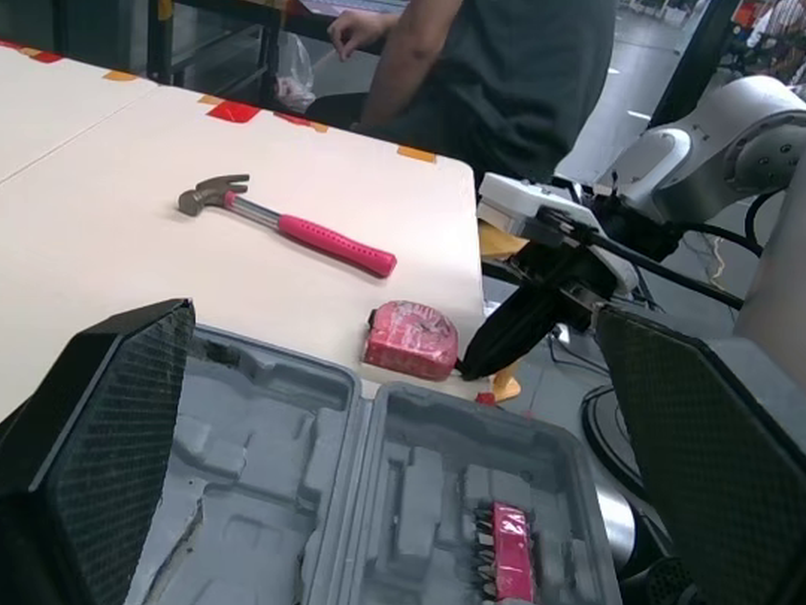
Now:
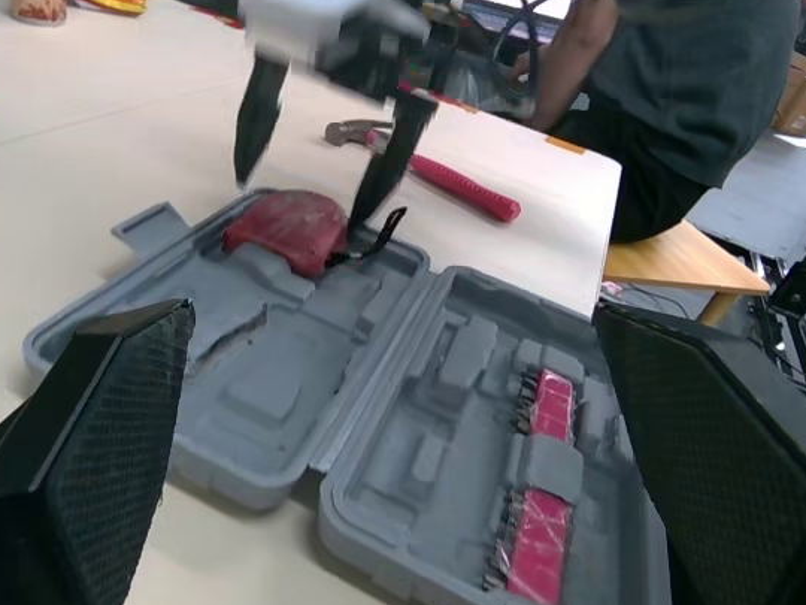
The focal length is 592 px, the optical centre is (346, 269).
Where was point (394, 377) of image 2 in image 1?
[356, 570]
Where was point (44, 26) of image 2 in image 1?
out of view
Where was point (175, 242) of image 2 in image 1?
hidden
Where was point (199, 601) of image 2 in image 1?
out of view
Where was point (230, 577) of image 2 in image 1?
out of view
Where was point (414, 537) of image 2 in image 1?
out of view
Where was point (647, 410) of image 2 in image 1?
on the gripper
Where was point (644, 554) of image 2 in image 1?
out of view
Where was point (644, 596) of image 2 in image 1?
out of view
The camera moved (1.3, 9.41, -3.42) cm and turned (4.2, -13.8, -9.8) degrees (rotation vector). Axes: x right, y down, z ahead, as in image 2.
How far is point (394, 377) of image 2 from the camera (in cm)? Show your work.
Match in image 1: (356, 570)
Lens distortion: small
Without the rotation = (356, 570) rotated by (-4.2, 13.8, 9.8) degrees = (445, 644)
Shift in y = 644 - 377 = 267 px
Pixels from centre = 644 - 269 = 375 px
Depth = (focal length · move down - pixels from centre · move ahead) / shift = (592 · 9.41 - 375 · (-3.42)) / 267 = (5570.72 - (-1282.5)) / 267 = 6853.22 / 267 = 25.7 cm
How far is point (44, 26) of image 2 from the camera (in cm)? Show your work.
Match in image 1: out of view, so can't triangulate
Depth ≈ 59.6 cm
